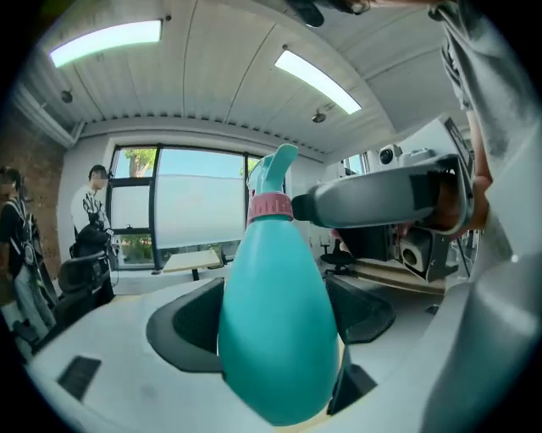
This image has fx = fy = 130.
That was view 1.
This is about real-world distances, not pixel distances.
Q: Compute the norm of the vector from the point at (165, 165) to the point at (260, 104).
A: ~1.94m
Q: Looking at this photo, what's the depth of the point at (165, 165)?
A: ~1.85m
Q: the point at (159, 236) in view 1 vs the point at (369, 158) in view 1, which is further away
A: the point at (369, 158) in view 1
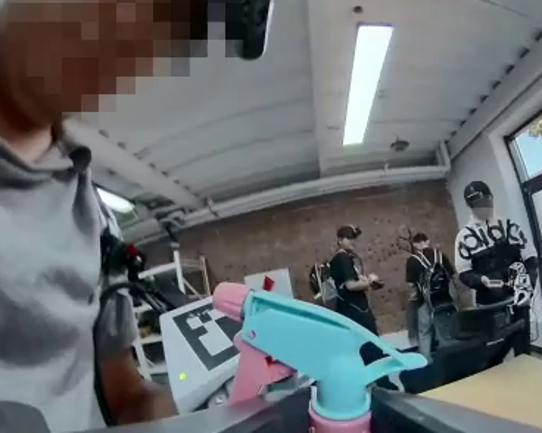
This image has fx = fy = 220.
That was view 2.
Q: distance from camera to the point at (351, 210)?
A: ~3.20m
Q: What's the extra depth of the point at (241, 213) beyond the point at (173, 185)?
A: ~0.50m
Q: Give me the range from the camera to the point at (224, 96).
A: ~2.03m
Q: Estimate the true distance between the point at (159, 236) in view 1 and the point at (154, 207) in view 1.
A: ~0.51m
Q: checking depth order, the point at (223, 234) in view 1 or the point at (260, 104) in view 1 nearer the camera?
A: the point at (260, 104) in view 1
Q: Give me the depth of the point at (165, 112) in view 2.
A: ~2.09m
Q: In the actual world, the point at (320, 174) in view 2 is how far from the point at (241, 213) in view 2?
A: ~1.31m
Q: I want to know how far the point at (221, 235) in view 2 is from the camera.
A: ~3.61m
